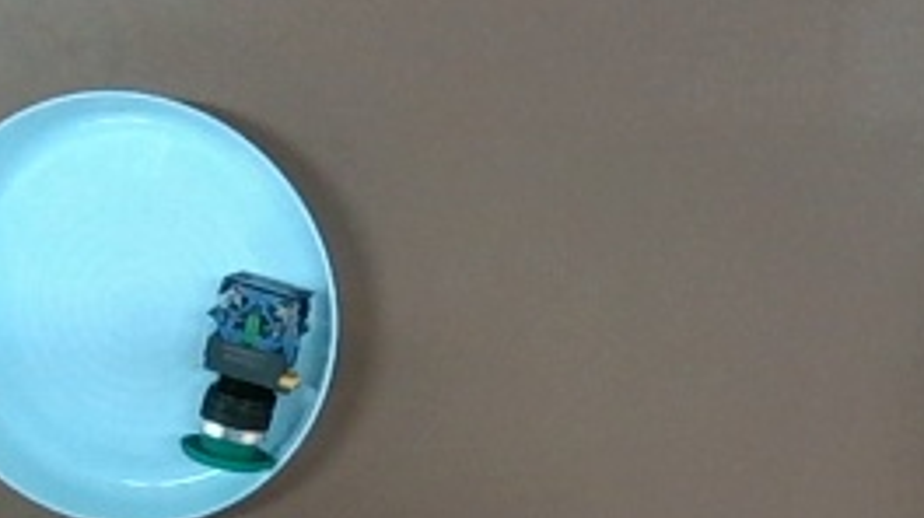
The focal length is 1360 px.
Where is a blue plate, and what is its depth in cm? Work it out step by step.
Pixel: (85, 229)
Opposite edges: (32, 494), (218, 121)
Size in the image = √((218 - 32)² + (494 - 121)²) = 417 px
Real size ≈ 18.3 cm
Depth = focal length × real size / size in the image = 1360 × 18.3 / 417 = 59.7 cm
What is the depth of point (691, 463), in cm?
56.7
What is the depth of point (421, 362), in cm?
57.1
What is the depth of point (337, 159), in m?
0.560
